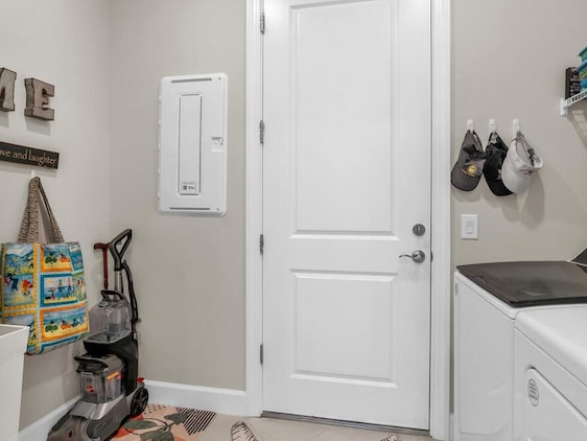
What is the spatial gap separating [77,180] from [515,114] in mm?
2335

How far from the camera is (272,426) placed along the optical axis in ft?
6.61

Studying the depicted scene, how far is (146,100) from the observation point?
226cm

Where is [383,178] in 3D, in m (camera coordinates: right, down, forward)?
(0.48, -0.22, 1.94)

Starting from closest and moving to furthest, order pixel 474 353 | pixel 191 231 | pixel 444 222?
1. pixel 474 353
2. pixel 444 222
3. pixel 191 231

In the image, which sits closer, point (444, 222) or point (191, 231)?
point (444, 222)

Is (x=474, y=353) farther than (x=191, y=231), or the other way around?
(x=191, y=231)

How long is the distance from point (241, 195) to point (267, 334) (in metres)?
0.80

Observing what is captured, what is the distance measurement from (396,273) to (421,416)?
750mm

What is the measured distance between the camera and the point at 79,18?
2.07 m

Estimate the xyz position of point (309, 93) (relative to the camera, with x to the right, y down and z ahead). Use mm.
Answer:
(91, -699, 2014)

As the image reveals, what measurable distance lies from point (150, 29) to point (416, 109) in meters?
1.64

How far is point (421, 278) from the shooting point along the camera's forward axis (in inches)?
75.3

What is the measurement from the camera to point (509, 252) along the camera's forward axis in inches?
71.0

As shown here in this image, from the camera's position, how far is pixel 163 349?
2275mm

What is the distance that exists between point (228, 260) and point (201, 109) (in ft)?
2.93

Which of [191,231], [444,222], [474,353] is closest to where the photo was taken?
[474,353]

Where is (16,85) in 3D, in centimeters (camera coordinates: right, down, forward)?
(-127, -62, 172)

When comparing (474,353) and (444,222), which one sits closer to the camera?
(474,353)

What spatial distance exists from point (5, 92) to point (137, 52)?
831mm

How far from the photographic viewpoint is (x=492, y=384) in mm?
1167

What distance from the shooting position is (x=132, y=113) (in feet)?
7.51

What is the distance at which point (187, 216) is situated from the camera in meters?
2.21
